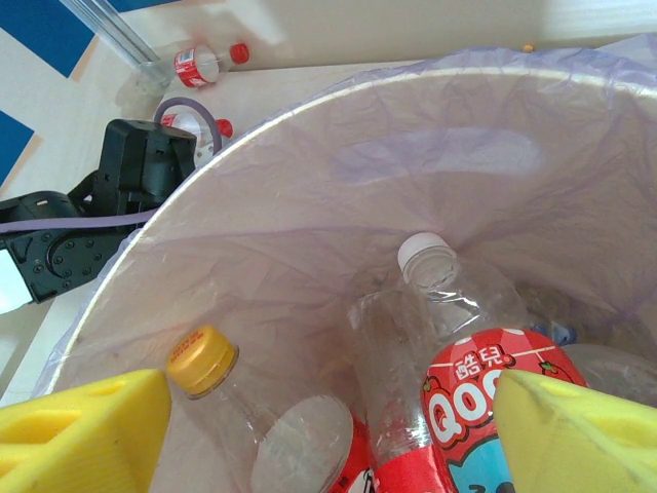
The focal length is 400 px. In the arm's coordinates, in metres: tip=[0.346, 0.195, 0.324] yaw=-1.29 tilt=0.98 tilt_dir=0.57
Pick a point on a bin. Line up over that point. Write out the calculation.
Bin: pixel (516, 154)
Where the gripper would land: (424, 417)
Offset right in the image ~ 0.055 m
Offset up in the image ~ 0.086 m
Image right, in the arm's axes = (cos(yaw), sin(yaw)) = (cos(-1.29), sin(-1.29)) = (0.277, -0.961)
Image up, in the arm's axes = (-sin(yaw), cos(yaw)) = (0.961, 0.277)
Move = offset right * image right + offset up * image up = 0.055 * (0.277, -0.961) + 0.086 * (0.961, 0.277) = (0.098, -0.029) m
Target = tip + move = (0.346, 0.195) + (0.098, -0.029) = (0.444, 0.166) m
Length of the move = sqrt(0.098**2 + (-0.029)**2) = 0.102 m
Lined up before the move (within 0.02 m)? 0.102 >= 0.02, so no
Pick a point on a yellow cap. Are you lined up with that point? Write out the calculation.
Yellow cap: pixel (201, 359)
Where the gripper would land: (424, 417)
Offset right in the image ~ -0.089 m
Offset up in the image ~ 0.024 m
Image right, in the arm's axes = (cos(yaw), sin(yaw)) = (cos(-1.29), sin(-1.29)) = (0.277, -0.961)
Image up, in the arm's axes = (-sin(yaw), cos(yaw)) = (0.961, 0.277)
Move = offset right * image right + offset up * image up = -0.089 * (0.277, -0.961) + 0.024 * (0.961, 0.277) = (-0.002, 0.092) m
Target = tip + move = (0.346, 0.195) + (-0.002, 0.092) = (0.344, 0.287) m
Length of the move = sqrt((-0.002)**2 + 0.092**2) = 0.092 m
Lined up (within 0.02 m)? 0.092 >= 0.02, so no
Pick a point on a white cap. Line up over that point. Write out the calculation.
White cap: pixel (418, 241)
Where the gripper would land: (424, 417)
Offset right in the image ~ 0.005 m
Offset up in the image ~ 0.089 m
Image right, in the arm's axes = (cos(yaw), sin(yaw)) = (cos(-1.29), sin(-1.29)) = (0.277, -0.961)
Image up, in the arm's axes = (-sin(yaw), cos(yaw)) = (0.961, 0.277)
Move = offset right * image right + offset up * image up = 0.005 * (0.277, -0.961) + 0.089 * (0.961, 0.277) = (0.087, 0.020) m
Target = tip + move = (0.346, 0.195) + (0.087, 0.020) = (0.433, 0.215) m
Length of the move = sqrt(0.087**2 + 0.020**2) = 0.089 m
Lined up before the move (within 0.02 m)? 0.089 >= 0.02, so no
